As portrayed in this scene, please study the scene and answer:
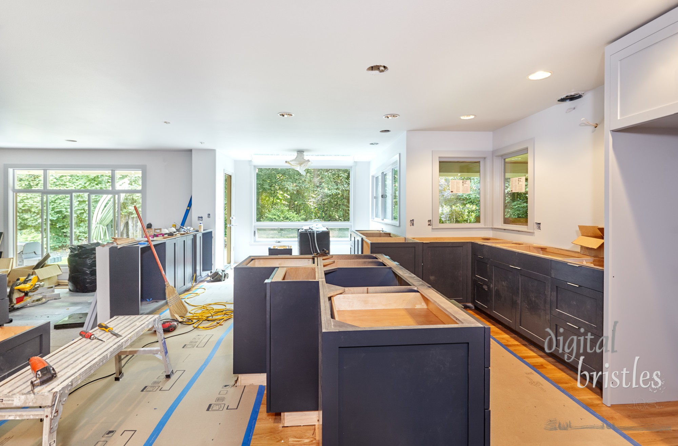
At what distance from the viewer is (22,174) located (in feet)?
21.3

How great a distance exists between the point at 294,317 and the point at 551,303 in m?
2.28

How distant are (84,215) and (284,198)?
12.9 ft

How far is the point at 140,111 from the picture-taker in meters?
3.80

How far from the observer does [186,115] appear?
399cm

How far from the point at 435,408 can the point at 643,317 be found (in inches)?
79.8

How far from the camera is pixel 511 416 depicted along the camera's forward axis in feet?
7.06

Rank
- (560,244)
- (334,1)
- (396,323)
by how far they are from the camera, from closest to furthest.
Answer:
1. (396,323)
2. (334,1)
3. (560,244)

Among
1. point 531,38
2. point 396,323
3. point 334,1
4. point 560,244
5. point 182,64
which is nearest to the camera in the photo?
point 396,323

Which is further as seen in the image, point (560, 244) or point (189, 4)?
point (560, 244)

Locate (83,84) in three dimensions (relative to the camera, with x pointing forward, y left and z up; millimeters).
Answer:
(2939, 2249, 1222)

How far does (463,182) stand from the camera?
479 centimetres

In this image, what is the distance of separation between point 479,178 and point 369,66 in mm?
2897

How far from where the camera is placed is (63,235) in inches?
256

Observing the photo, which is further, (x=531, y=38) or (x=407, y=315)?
(x=531, y=38)

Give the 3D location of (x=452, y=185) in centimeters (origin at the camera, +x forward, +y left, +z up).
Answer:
(478, -162, 54)

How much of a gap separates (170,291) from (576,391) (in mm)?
3932

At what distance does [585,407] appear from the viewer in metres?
2.22

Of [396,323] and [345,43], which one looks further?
[345,43]

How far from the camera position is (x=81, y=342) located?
2.09 metres

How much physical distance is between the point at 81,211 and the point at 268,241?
3675mm

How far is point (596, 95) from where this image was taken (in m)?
3.02

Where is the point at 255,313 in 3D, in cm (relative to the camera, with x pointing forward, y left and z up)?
(242, 60, -66)
